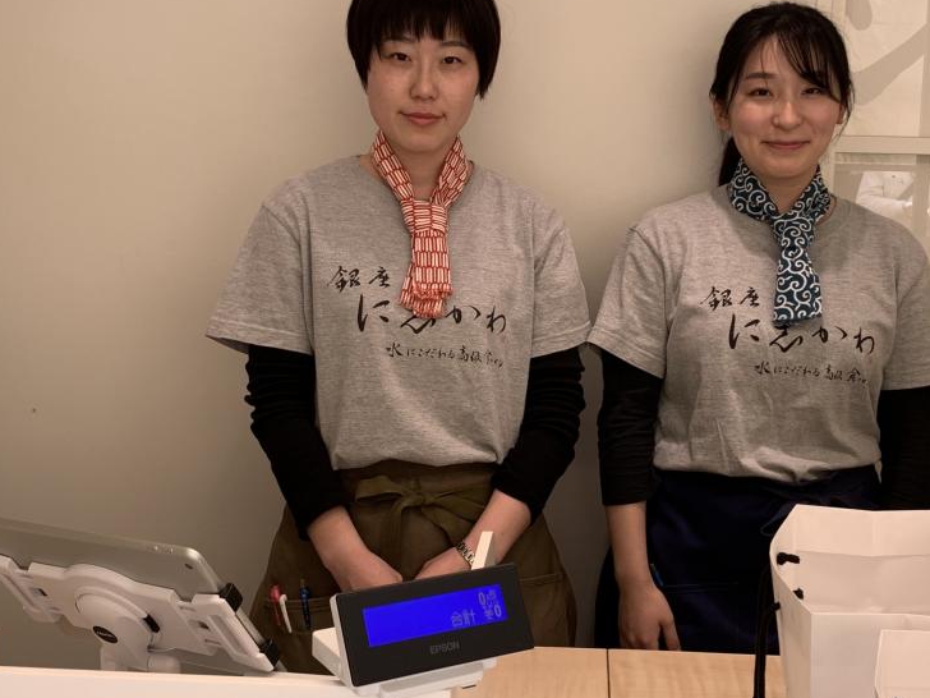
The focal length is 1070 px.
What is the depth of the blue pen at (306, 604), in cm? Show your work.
Opposite edges: (305, 582), (307, 630)
Real size parallel to the image plane ≈ 8.6 cm
Size in the image = √((307 - 305)² + (630 - 582)²) = 48 px
Depth = focal length × real size / size in the image = 1070 × 8.6 / 48 = 191.7 cm
